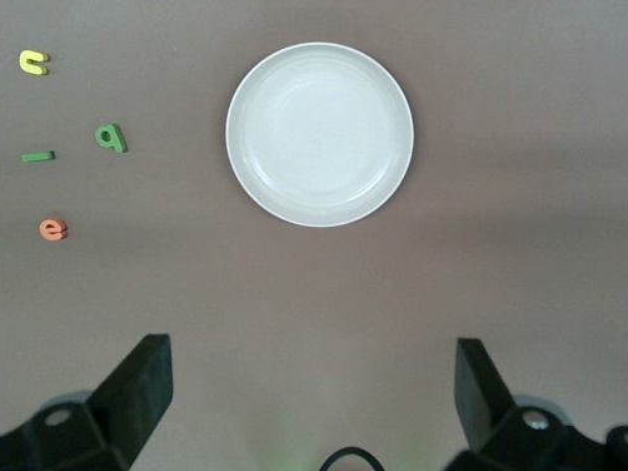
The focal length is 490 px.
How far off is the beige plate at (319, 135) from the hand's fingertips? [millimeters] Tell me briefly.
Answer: The separation between the fingertips and the beige plate at (319, 135) measures 384 millimeters.
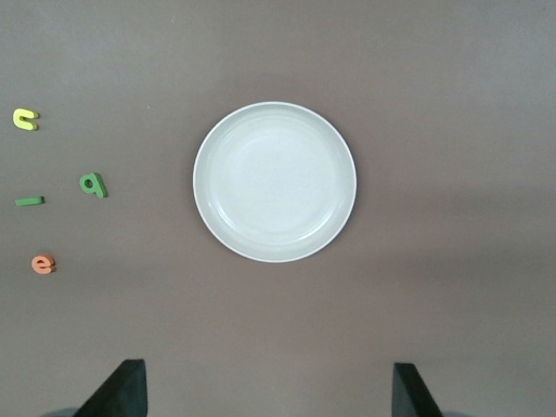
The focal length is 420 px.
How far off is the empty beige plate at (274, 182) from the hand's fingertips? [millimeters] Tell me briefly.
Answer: The separation between the fingertips and the empty beige plate at (274, 182) measures 383 millimeters.
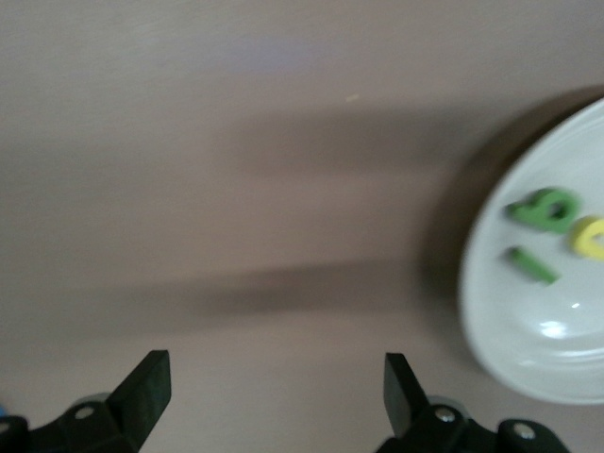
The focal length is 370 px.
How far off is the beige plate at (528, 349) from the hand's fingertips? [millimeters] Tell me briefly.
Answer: The separation between the fingertips and the beige plate at (528, 349) measures 175 millimeters.
